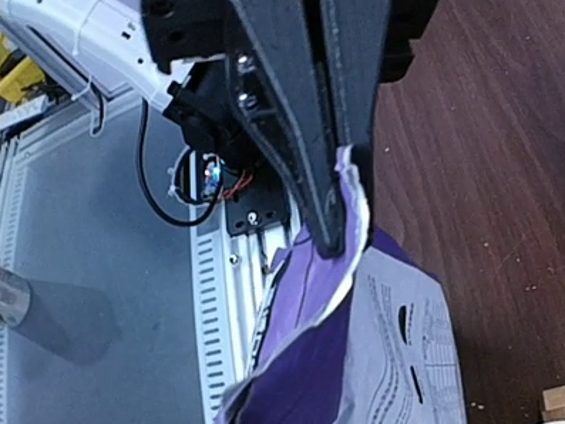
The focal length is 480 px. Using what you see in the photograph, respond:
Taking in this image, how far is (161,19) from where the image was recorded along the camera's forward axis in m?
0.14

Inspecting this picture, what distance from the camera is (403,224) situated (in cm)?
44.0

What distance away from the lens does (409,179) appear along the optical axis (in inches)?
17.96

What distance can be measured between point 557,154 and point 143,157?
0.49m

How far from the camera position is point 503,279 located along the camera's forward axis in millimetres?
381

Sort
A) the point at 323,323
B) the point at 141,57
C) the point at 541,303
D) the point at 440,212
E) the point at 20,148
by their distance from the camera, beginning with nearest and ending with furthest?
1. the point at 323,323
2. the point at 541,303
3. the point at 141,57
4. the point at 440,212
5. the point at 20,148

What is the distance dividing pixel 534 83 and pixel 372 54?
0.41 m

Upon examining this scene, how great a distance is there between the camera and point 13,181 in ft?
2.44

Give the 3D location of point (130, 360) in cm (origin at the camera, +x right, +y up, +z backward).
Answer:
(-17.0, -16.1, -49.8)

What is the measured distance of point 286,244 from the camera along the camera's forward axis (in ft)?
1.56

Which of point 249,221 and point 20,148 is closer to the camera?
point 249,221

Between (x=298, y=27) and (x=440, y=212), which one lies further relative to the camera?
(x=440, y=212)

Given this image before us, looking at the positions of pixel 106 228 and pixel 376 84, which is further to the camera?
pixel 106 228

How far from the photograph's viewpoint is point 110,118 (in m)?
0.69

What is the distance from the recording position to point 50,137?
2.437 feet

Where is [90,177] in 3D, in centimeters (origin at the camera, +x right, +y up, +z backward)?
(-27.3, 5.0, -65.0)

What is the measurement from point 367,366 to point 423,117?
365 millimetres

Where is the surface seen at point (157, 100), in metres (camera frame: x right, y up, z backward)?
(-0.113, 0.100, -0.418)

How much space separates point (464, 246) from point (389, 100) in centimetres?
18.7

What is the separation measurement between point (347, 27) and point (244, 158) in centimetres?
38.5

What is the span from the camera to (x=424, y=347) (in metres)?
0.23

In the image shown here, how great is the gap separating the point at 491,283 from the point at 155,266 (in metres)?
0.36

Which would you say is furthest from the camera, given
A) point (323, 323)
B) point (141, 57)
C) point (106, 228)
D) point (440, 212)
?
point (106, 228)
